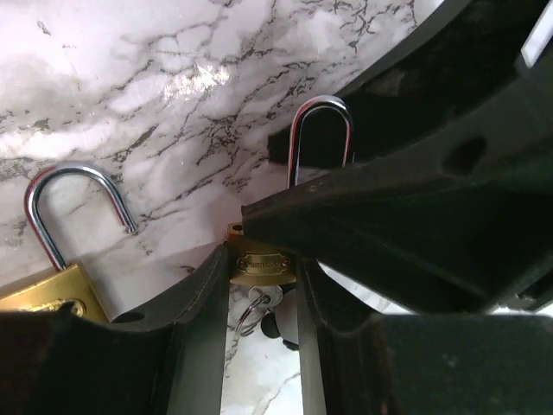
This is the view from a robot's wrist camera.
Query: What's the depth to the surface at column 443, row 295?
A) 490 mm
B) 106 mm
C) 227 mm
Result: B
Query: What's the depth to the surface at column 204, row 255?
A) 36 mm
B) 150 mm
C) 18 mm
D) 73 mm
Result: B
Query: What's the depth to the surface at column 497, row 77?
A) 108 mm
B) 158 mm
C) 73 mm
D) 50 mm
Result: A
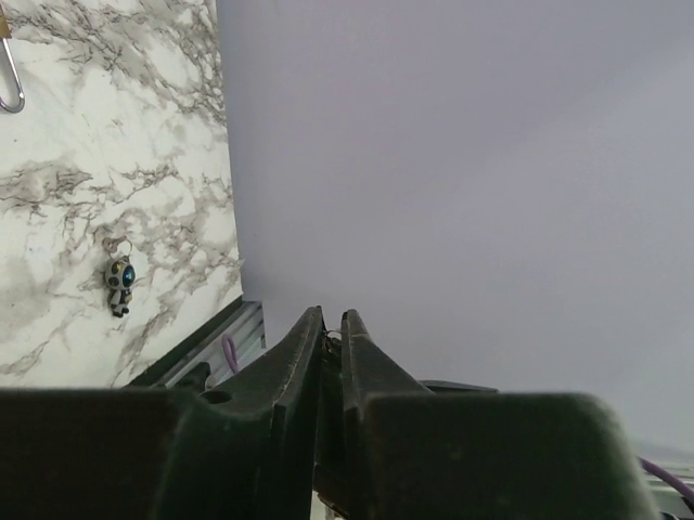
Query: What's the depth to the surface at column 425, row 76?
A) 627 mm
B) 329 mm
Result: A
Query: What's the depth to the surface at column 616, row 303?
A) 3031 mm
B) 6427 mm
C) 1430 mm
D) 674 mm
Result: D
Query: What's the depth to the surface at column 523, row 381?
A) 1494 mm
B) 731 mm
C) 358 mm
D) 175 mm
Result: B
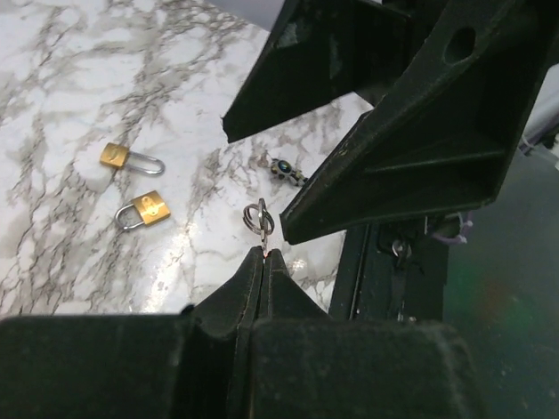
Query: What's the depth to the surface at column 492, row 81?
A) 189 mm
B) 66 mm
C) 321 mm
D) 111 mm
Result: D
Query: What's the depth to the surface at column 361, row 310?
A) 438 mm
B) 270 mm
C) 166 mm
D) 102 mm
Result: A
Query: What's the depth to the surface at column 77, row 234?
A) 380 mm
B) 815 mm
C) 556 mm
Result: A
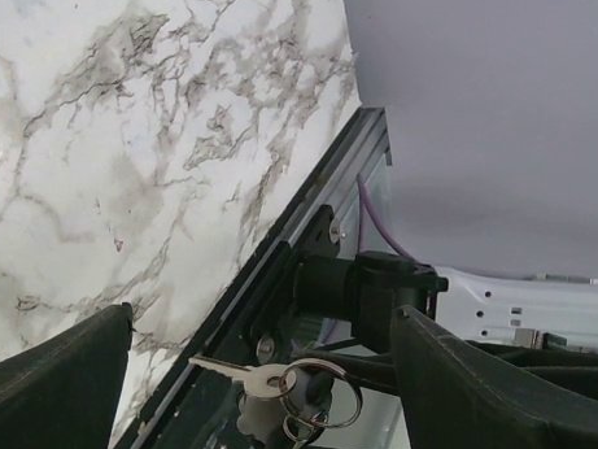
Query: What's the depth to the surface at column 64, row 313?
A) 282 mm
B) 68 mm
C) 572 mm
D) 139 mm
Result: A
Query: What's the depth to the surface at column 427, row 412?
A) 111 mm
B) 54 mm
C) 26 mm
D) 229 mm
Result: A
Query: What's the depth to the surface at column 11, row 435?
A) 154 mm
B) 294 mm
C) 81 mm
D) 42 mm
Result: C
